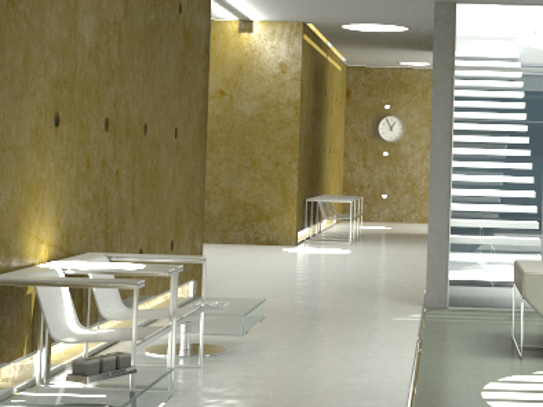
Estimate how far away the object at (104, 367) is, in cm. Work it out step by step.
Endpoints: (67, 377), (133, 368)
True span ≈ 28.6 cm
Apparent span = √((133 - 67)² + (377 - 368)²) = 67 px
Focal length ≈ 1220 px
Distance from the camera = focal length · true span / apparent span = 1220 · 28.6 / 67 = 520.8 cm
